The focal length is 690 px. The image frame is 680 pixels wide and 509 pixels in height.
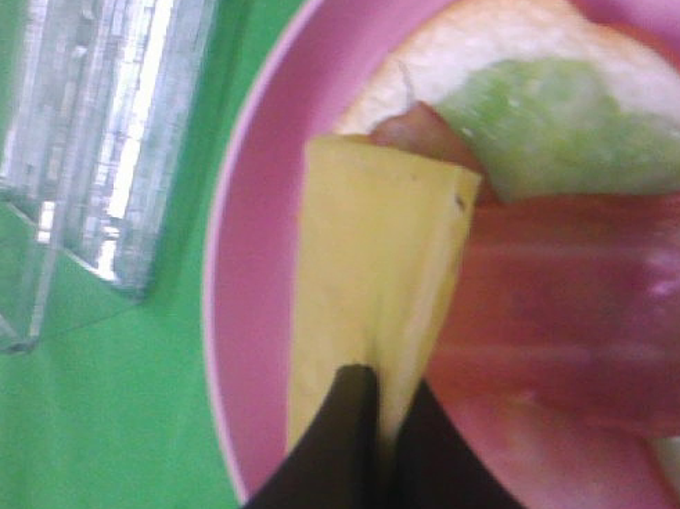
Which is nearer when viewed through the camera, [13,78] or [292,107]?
[292,107]

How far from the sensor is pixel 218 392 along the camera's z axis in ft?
0.66

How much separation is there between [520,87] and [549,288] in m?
0.04

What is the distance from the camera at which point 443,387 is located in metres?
0.15

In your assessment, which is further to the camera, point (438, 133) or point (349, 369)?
point (438, 133)

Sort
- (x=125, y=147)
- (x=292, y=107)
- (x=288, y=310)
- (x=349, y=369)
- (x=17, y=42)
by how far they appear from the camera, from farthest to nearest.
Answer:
1. (x=17, y=42)
2. (x=125, y=147)
3. (x=288, y=310)
4. (x=292, y=107)
5. (x=349, y=369)

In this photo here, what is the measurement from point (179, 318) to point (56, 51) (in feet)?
0.41

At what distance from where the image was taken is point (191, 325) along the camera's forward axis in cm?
25.5

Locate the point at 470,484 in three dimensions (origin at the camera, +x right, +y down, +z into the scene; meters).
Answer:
(0.015, 0.027, 0.081)

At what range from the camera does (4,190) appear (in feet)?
1.07

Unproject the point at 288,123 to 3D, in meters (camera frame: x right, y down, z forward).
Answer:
(-0.014, -0.036, 0.188)

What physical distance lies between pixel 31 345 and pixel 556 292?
0.592 feet

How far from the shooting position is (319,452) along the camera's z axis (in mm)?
88

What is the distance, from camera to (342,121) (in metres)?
0.18

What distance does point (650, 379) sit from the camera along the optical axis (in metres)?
0.13

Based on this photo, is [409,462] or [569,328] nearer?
[409,462]

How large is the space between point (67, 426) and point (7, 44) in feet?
0.56

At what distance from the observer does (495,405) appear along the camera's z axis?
0.15m

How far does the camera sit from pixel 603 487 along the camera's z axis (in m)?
0.13

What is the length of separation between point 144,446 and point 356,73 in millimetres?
176

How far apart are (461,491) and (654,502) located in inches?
2.66

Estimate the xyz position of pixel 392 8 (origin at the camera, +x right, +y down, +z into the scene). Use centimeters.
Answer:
(1.3, -6.1, 17.1)

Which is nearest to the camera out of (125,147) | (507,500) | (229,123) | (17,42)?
(507,500)
